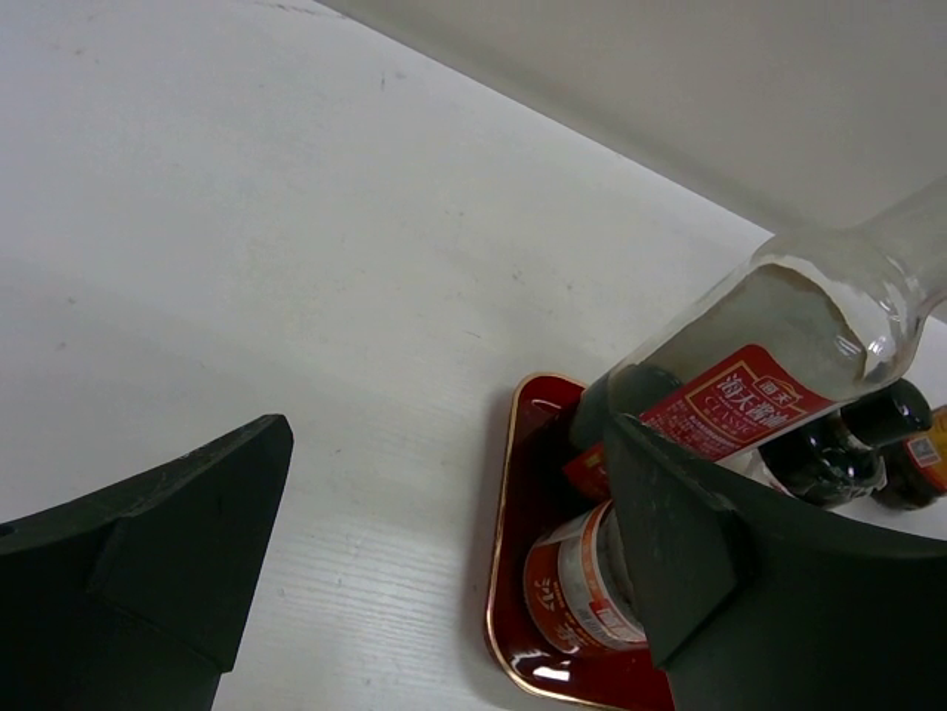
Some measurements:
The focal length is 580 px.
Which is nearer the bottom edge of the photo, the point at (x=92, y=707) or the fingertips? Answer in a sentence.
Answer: The point at (x=92, y=707) is closer to the bottom edge than the fingertips.
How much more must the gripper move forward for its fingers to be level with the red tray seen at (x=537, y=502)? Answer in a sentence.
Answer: Along the tool axis, the red tray sits beyond the tool tip by 52 millimeters.
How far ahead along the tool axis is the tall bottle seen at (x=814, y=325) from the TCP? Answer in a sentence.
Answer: Counting only the direction the gripper points, the tall bottle seen at (x=814, y=325) is ahead of the jaw tips by 47 millimeters.
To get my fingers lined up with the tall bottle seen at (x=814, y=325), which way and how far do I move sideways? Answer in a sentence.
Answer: The arm's lateral step to align the jaws with the tall bottle seen at (x=814, y=325) is 120 millimeters to the right.
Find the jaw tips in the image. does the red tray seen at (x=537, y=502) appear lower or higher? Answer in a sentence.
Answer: In the image, the red tray seen at (x=537, y=502) appears lower than the jaw tips.
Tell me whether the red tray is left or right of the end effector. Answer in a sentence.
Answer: Relative to the gripper, the red tray is on the right.
